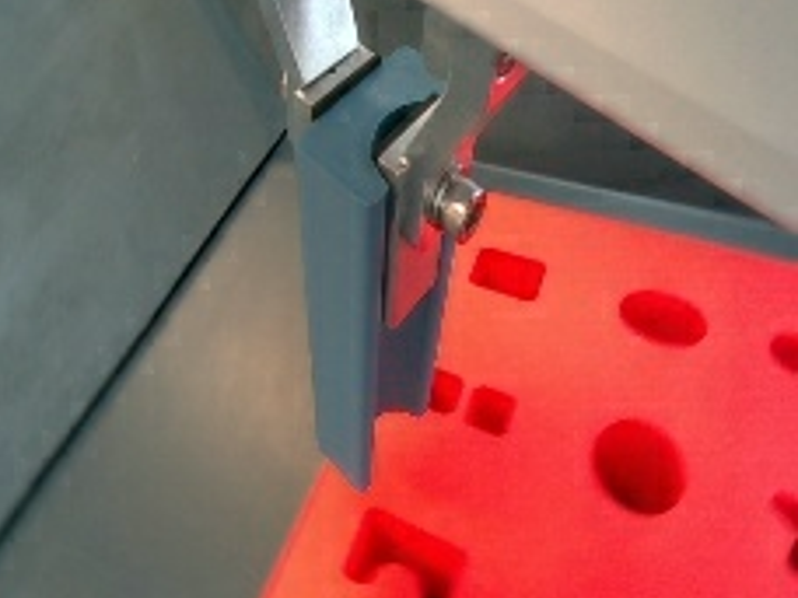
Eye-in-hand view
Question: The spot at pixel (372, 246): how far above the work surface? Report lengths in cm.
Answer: 17.4 centimetres

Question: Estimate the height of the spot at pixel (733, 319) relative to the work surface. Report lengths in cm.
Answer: 5.0 centimetres

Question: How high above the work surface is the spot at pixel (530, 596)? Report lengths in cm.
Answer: 4.9 centimetres

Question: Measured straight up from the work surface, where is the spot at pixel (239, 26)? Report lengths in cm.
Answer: 5.5 centimetres

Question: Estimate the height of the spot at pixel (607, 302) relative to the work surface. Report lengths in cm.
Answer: 5.0 centimetres

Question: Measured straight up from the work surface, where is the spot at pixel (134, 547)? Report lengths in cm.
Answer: 0.0 centimetres

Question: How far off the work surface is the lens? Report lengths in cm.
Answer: 25.5 centimetres

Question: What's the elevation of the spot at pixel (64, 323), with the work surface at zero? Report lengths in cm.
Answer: 3.0 centimetres

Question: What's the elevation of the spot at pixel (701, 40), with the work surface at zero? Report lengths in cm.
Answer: 22.2 centimetres

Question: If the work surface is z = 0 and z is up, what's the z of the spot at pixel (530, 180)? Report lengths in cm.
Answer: 0.0 centimetres

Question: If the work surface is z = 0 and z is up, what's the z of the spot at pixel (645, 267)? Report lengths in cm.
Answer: 5.0 centimetres

